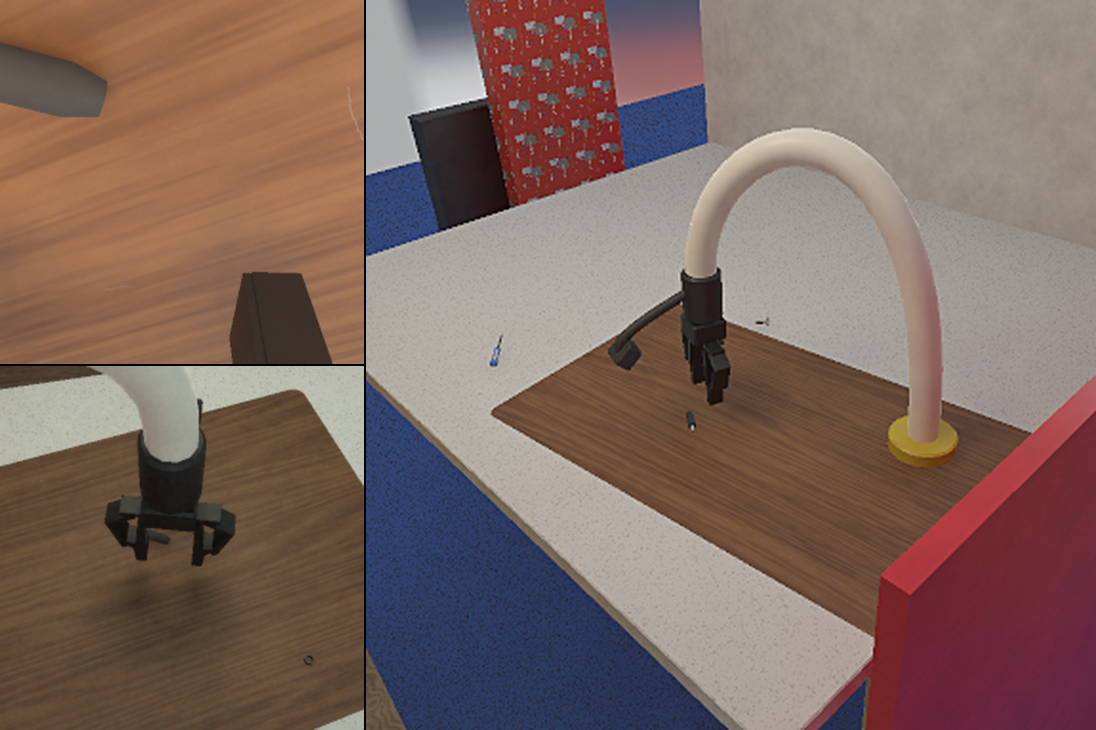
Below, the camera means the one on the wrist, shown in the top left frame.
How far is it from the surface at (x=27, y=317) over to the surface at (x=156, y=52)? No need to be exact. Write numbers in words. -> eight centimetres
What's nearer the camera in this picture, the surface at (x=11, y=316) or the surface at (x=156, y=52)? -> the surface at (x=156, y=52)
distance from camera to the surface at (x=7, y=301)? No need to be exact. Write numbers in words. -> eighteen centimetres
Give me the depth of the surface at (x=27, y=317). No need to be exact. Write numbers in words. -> eighteen centimetres
